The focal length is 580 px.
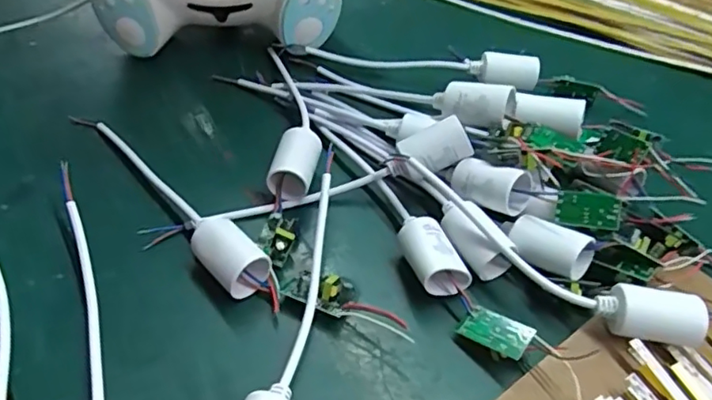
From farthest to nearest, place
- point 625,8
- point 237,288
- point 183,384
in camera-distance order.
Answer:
point 625,8, point 237,288, point 183,384

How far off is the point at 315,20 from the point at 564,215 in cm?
25.2

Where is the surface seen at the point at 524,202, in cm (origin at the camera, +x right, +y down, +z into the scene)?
(10.4, 0.2, 35.7)

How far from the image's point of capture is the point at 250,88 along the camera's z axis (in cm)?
45.8

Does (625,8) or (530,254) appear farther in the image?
(625,8)

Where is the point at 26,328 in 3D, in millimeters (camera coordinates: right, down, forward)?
(-174, 68, 308)

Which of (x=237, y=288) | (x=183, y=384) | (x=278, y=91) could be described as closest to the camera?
(x=183, y=384)

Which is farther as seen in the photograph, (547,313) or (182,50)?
(182,50)

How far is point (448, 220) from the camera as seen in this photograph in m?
0.354

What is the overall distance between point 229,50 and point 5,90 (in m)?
0.173

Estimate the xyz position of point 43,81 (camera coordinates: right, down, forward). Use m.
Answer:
(-0.247, -0.093, 0.459)

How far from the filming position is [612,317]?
1.020ft

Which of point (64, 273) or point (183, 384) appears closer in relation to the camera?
point (183, 384)

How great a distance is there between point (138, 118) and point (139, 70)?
0.173 ft

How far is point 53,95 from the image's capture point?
0.450 metres

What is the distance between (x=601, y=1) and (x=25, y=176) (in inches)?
20.26

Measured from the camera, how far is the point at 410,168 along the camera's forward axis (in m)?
0.361

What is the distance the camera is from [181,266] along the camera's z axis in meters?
0.347

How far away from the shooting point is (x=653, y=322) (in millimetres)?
305

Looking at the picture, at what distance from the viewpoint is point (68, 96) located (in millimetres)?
449

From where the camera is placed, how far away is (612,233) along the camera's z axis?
339 mm

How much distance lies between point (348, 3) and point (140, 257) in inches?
14.46
